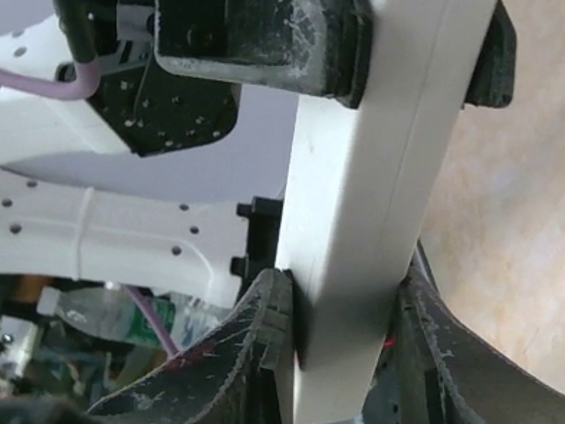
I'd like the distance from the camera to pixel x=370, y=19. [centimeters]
8.8 cm
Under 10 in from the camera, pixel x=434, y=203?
no
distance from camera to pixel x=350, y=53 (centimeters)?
8.8 cm
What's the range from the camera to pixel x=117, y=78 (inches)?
11.0 in
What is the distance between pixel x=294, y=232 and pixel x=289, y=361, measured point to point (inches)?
1.2 in
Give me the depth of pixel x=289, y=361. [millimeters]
119 mm
